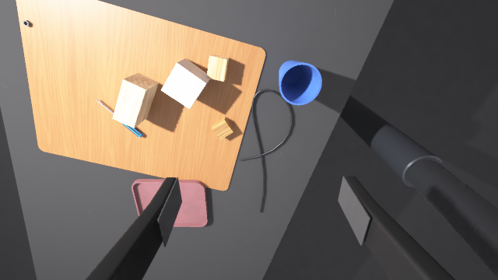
How far is the tray at pixel (x=190, y=200) to the screwdriver at pixel (x=131, y=130)? Write numbers in words.
Twenty-three centimetres

Figure out whether the spot at pixel (x=161, y=83) or the tray at pixel (x=190, y=200) is nearer the camera.
The spot at pixel (x=161, y=83)

Between the spot at pixel (x=353, y=276) and the block at pixel (x=217, y=67), which is nearer the lens?
The block at pixel (x=217, y=67)

Given 120 centimetres, is the screwdriver at pixel (x=131, y=130) nearer the camera than that? True or false?
True

Please determine how far apart the cup at pixel (x=299, y=83) and the block at pixel (x=217, y=67) are. Write numbers in words.
Sixteen centimetres

